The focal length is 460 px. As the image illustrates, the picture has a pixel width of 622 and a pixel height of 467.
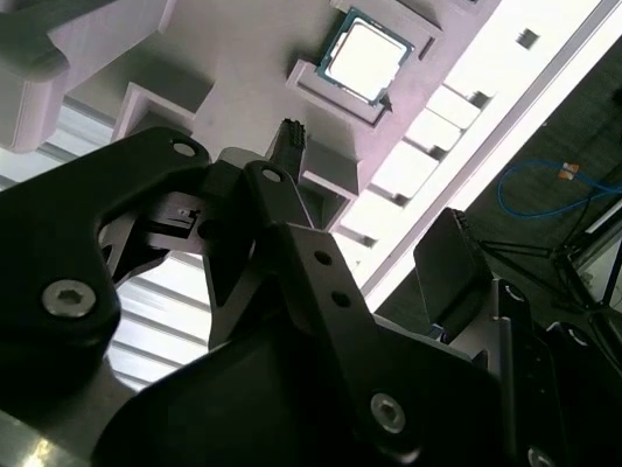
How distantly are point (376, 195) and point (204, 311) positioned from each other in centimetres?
16.9

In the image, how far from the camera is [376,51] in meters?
0.227

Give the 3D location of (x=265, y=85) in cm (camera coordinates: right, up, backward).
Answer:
(-2.5, 8.2, -25.4)

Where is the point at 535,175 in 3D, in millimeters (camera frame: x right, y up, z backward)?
(622, 160, -1240)

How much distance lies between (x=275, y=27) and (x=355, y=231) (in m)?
0.144

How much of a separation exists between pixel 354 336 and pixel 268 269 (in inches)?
1.00

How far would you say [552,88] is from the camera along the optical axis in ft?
0.828

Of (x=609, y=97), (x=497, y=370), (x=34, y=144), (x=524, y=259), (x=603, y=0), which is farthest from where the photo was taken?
(x=524, y=259)

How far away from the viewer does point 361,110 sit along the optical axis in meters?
0.250

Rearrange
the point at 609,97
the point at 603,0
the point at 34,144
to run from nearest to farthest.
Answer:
the point at 34,144 < the point at 603,0 < the point at 609,97

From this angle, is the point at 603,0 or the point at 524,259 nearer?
the point at 603,0

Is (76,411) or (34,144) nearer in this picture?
(76,411)

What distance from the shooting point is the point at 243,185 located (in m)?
0.112

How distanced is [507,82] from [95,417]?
0.260m

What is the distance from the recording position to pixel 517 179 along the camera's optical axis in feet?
4.101

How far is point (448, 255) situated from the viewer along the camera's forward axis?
140 mm

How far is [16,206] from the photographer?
7.6 cm

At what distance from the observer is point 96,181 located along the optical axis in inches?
3.45

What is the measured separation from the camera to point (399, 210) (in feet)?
1.013

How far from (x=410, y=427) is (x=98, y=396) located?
4.4 cm

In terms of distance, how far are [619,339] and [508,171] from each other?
19.52 inches

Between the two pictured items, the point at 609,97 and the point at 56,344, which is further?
the point at 609,97

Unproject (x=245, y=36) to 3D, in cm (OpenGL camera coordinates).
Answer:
(-3.4, 10.3, -23.9)
